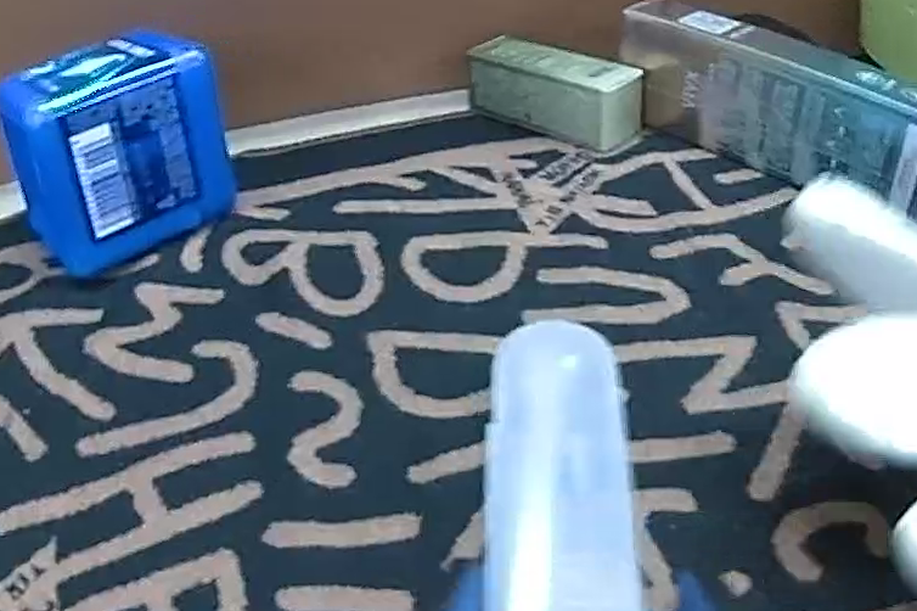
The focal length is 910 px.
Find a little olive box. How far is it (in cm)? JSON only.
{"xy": [558, 88], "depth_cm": 28.7}
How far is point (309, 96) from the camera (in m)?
0.308
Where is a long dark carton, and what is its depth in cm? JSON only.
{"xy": [843, 123], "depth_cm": 25.7}
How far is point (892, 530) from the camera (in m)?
0.184
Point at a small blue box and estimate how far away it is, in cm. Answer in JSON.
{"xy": [114, 149], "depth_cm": 22.0}
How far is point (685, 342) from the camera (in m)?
0.224
